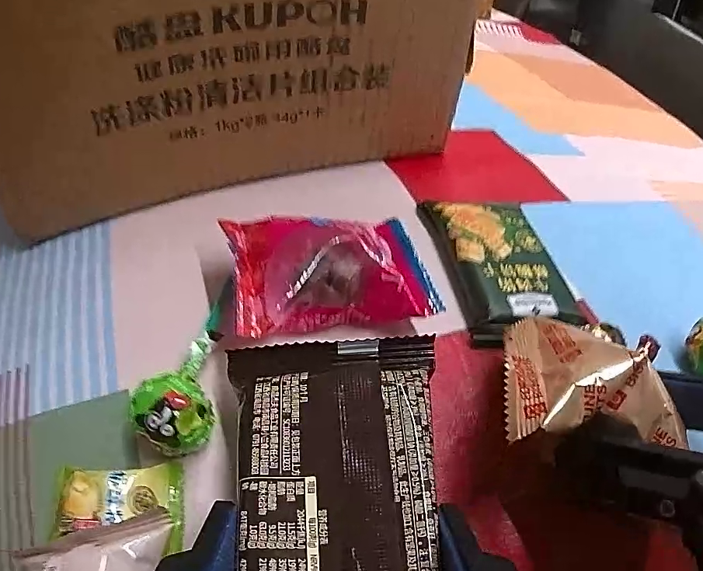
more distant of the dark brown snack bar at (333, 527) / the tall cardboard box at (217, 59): tall cardboard box
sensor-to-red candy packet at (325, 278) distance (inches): 6
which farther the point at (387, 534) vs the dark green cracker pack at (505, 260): dark green cracker pack at (505, 260)
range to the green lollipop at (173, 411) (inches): 5
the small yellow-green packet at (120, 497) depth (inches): 4
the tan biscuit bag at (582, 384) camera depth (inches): 4
